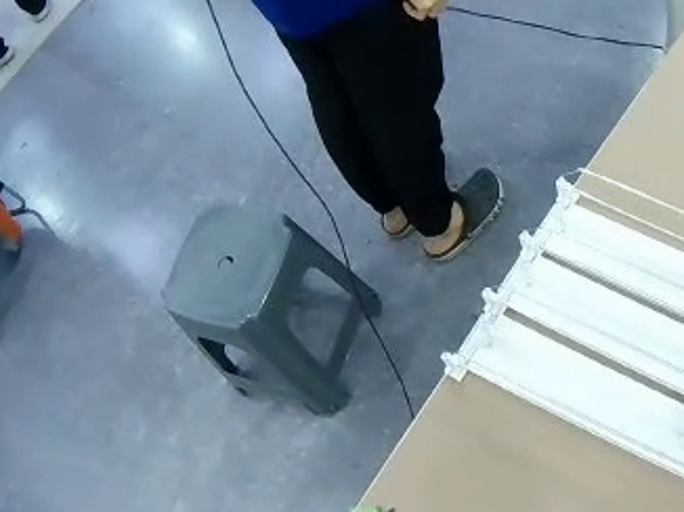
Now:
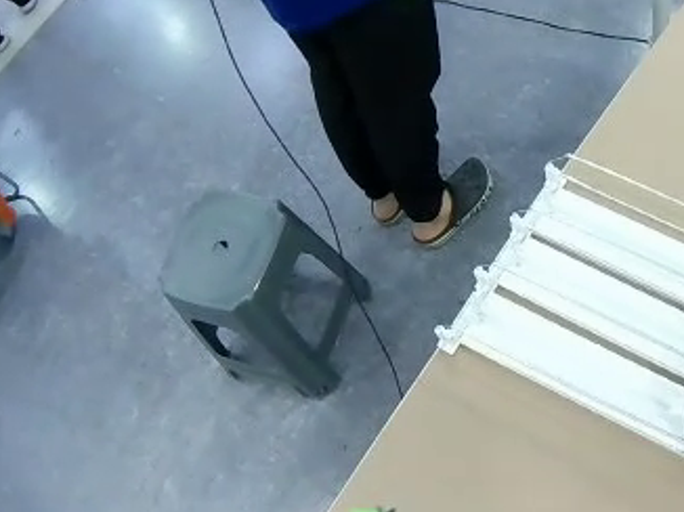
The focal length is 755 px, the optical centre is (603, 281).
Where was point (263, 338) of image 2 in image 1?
[270, 356]
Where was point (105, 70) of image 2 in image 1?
[112, 82]
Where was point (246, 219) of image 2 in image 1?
[251, 234]
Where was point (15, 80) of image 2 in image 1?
[22, 92]
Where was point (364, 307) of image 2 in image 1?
[373, 323]
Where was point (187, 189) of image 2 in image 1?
[195, 203]
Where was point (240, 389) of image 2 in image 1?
[248, 406]
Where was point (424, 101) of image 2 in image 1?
[428, 112]
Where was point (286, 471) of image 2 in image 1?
[296, 489]
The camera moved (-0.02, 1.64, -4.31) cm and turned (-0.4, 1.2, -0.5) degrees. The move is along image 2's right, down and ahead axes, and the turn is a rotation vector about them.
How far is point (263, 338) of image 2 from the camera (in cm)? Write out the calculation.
Match in image 1: (270, 356)
Lens distortion: too large to triangulate
Depth ~ 144.5 cm
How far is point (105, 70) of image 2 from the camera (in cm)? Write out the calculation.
Match in image 1: (112, 82)
Lens distortion: too large to triangulate
Depth ~ 219.7 cm
